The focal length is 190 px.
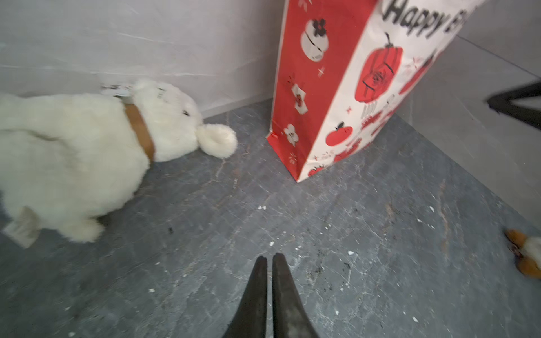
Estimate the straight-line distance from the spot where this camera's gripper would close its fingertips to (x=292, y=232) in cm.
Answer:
20.6

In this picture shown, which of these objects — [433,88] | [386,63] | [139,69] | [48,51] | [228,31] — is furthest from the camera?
[433,88]

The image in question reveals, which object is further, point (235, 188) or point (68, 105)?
point (235, 188)

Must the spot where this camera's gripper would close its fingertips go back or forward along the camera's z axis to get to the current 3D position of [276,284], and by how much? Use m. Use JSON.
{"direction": "back", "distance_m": 0.019}

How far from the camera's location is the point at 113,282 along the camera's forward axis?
0.220 m

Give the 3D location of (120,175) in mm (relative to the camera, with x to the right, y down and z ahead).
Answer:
(-183, 18, 230)

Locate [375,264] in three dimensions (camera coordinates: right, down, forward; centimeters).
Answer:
(15.9, 14.8, 28.7)

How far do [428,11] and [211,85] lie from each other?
342mm

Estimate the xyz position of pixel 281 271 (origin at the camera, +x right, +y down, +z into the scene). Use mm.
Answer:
(5, 44, 79)

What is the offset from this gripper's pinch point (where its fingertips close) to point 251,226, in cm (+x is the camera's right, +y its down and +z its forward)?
(-2.7, 4.3, 19.0)

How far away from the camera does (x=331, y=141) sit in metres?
0.277

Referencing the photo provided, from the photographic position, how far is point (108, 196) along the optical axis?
22.6 cm

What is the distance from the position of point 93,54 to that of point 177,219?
0.235 m

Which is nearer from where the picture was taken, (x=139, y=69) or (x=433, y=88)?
(x=139, y=69)

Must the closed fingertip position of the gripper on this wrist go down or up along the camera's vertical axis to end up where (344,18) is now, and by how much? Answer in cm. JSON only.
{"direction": "up", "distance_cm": 17.7}

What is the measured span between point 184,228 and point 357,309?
25.5cm

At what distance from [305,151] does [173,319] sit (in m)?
0.257

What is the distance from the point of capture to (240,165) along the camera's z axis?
340mm

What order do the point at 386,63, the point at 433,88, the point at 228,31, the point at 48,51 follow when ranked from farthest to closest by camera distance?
1. the point at 433,88
2. the point at 228,31
3. the point at 48,51
4. the point at 386,63

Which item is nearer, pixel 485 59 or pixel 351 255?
pixel 351 255

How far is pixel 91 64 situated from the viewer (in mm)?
257

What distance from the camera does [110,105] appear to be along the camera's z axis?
23.5cm

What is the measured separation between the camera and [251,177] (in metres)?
0.331

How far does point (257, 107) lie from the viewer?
436 millimetres

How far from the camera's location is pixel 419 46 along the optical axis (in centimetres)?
19.6

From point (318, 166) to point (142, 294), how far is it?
285mm

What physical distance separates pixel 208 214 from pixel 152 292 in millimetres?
102
